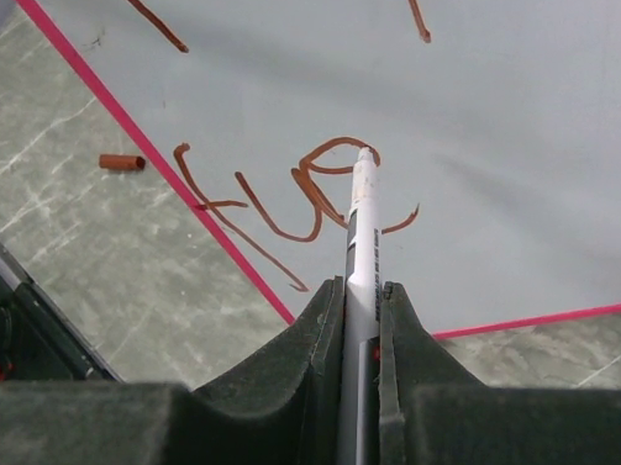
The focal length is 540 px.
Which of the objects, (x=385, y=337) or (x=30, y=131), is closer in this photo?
(x=385, y=337)

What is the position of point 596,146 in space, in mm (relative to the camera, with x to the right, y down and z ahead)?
(113, -34, 198)

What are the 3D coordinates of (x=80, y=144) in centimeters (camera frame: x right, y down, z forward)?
(-20.2, -7.9, 50.9)

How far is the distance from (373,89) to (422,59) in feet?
0.071

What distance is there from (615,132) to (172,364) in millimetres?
340

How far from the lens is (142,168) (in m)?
0.469

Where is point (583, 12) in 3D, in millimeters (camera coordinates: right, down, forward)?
(89, -72, 162)

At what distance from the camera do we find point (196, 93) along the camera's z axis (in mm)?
209

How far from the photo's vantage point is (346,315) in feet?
0.426

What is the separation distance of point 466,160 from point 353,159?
46 millimetres

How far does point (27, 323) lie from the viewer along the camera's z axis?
1.550ft

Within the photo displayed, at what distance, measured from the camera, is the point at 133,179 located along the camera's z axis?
47.2 centimetres

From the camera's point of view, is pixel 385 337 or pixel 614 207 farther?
pixel 614 207

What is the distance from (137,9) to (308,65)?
5.9 centimetres

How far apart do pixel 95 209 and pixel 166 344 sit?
0.468 ft

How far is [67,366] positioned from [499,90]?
39.5 centimetres

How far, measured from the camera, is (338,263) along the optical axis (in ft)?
0.892

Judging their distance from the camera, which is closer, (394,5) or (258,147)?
(394,5)

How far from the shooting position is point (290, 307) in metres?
0.305

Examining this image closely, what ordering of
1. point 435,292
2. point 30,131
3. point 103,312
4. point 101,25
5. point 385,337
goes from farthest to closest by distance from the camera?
1. point 30,131
2. point 103,312
3. point 435,292
4. point 101,25
5. point 385,337

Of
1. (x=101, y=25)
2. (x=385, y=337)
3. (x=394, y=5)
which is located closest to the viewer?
(x=385, y=337)

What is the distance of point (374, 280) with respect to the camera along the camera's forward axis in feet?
0.461

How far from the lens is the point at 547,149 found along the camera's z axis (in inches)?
8.00
